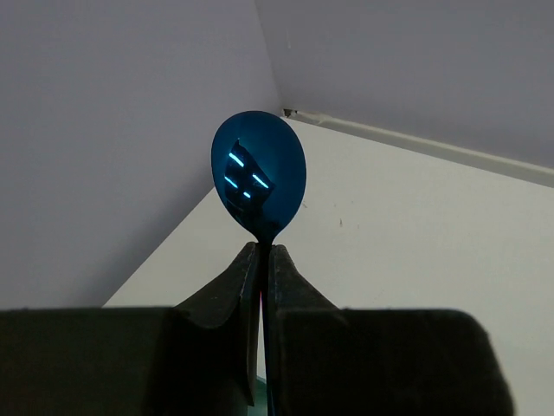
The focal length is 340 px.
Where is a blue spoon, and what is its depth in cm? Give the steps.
Pixel: (258, 162)
Edge pixels: (216, 131), (299, 205)
Apparent size = sqrt((299 - 216)^2 + (205 - 131)^2) = 111 px
Real size: about 4.5 cm
Distance = focal length * real size / apparent size = 340 * 4.5 / 111 = 13.8 cm
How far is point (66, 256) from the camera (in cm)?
36.0
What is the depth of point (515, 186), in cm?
35.7
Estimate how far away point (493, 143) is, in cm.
39.5
